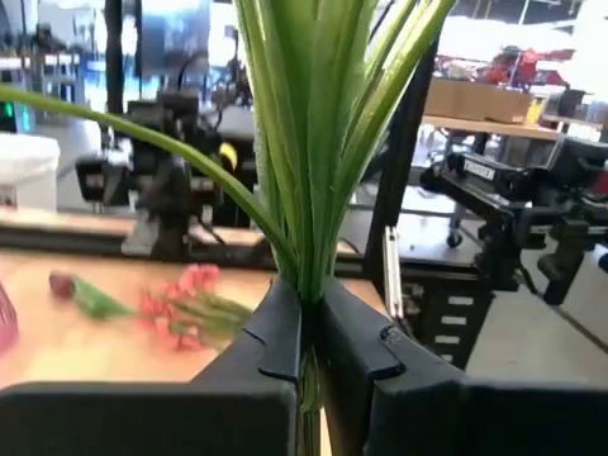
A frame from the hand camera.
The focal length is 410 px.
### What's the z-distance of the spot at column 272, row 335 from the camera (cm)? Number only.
7.3

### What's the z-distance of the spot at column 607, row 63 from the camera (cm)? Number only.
341.0

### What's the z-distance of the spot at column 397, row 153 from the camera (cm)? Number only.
68.8

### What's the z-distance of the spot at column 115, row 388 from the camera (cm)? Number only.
3.5

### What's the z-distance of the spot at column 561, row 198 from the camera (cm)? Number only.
67.9

